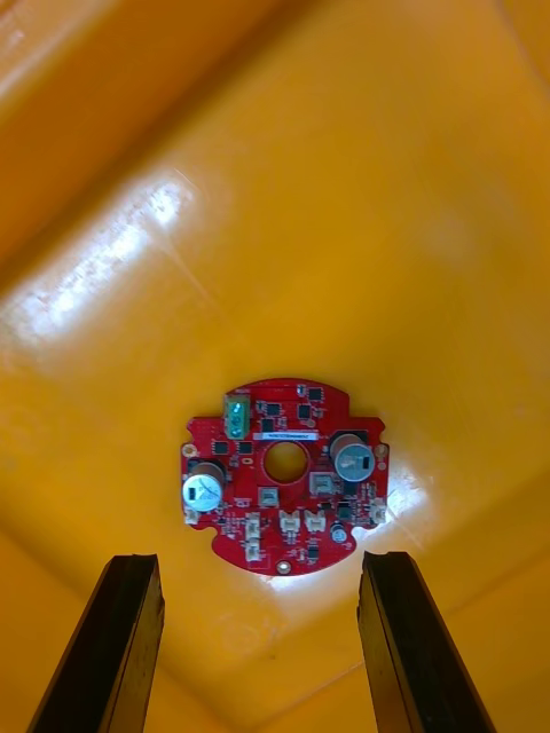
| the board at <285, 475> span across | 9.1 cm |
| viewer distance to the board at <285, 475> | 20.1 cm |
